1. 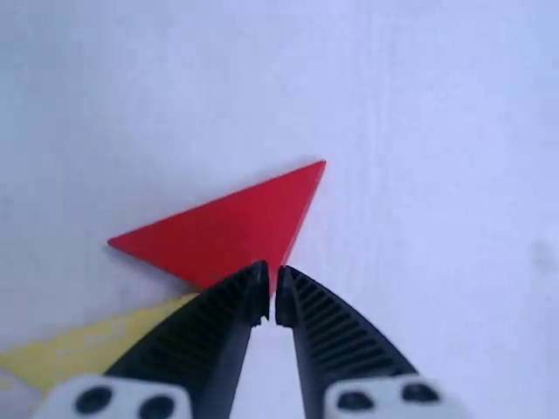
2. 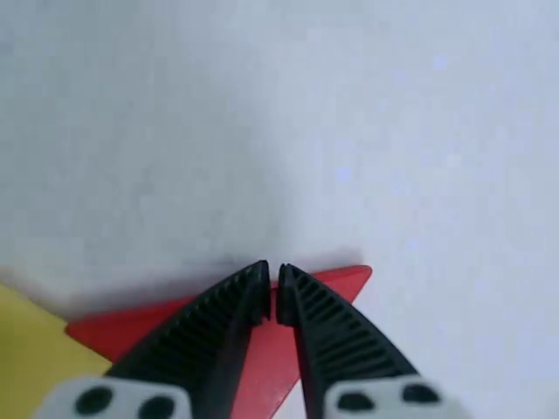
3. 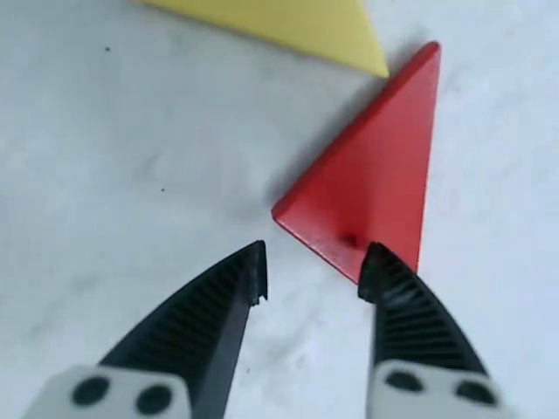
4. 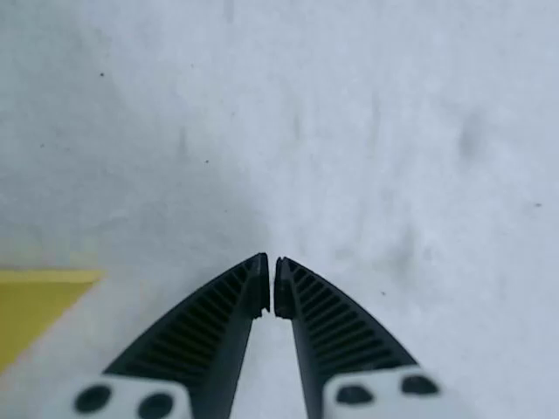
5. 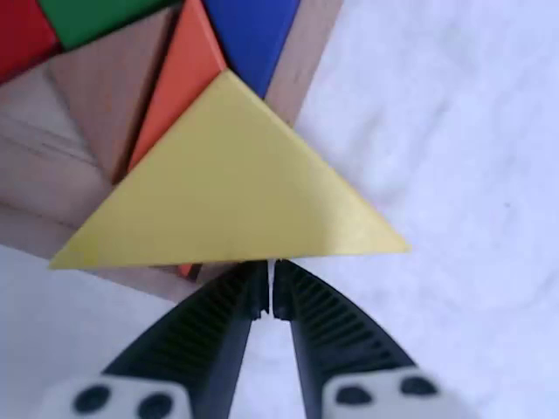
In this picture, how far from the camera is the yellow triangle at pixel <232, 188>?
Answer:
10.1 cm.
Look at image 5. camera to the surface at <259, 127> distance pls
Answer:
9.5 cm.
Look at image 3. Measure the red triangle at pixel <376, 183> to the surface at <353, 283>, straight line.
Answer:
4.0 cm.
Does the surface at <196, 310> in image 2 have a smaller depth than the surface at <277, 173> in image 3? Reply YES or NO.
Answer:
YES.
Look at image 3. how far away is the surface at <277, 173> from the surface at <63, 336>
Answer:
9.9 cm.
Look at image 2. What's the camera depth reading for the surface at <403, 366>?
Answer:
8.6 cm.
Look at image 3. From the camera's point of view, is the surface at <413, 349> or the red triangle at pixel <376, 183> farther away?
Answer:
The red triangle at pixel <376, 183>.
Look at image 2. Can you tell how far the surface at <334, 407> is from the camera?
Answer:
7.2 cm.
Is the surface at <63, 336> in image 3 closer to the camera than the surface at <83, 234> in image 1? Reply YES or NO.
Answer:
YES.
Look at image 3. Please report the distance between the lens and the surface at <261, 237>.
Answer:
13.9 cm.
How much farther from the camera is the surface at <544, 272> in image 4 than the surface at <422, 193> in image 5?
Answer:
3.1 cm.
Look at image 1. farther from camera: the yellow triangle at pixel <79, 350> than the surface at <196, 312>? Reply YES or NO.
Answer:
YES.
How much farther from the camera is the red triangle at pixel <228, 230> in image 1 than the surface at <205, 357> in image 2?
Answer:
8.6 cm.
